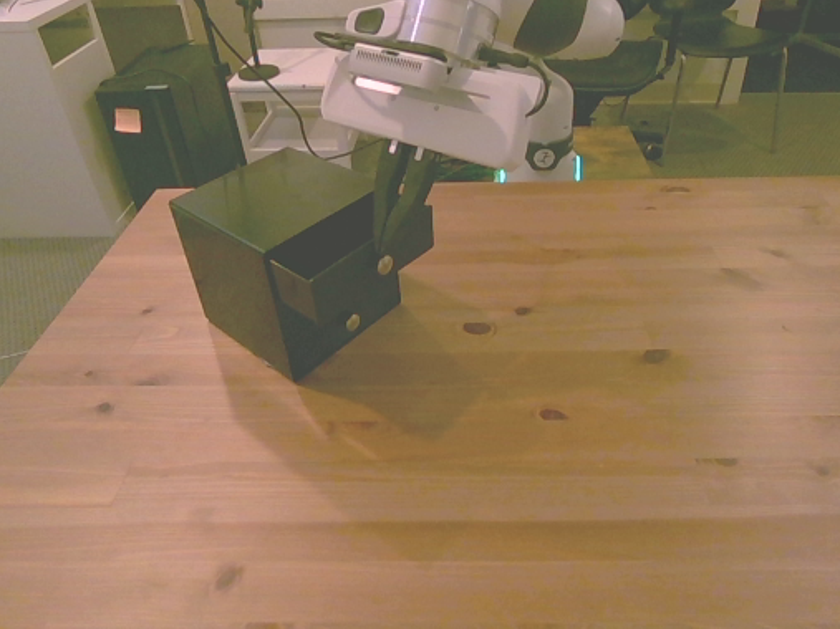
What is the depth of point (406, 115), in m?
0.56
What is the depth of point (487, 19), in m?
0.54
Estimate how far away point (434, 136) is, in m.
0.55
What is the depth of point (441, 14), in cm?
52.4
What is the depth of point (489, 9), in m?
0.54
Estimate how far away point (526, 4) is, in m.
0.61
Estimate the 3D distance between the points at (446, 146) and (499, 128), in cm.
4.9
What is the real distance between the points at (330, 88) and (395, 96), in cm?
7.0
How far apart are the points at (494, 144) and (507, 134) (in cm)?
1.3
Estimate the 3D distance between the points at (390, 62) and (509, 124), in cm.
12.8
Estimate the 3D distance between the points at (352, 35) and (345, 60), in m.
0.02
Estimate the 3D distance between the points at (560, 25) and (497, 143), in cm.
16.9
